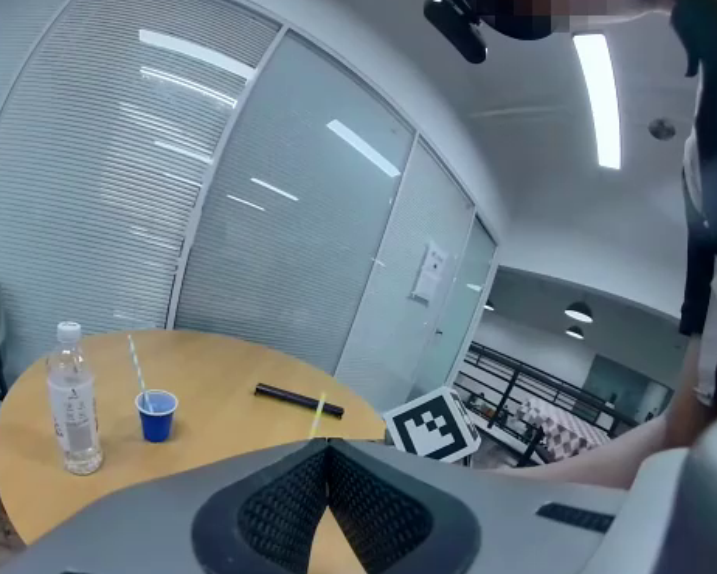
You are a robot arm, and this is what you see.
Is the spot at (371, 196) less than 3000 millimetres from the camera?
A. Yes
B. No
A
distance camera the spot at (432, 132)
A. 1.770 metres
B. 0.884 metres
A
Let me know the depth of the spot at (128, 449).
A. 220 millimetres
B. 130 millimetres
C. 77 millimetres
A
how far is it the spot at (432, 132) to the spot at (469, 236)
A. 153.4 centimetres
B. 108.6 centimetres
B
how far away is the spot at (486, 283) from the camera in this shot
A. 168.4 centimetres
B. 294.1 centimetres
B
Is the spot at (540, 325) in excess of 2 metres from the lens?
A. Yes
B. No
A
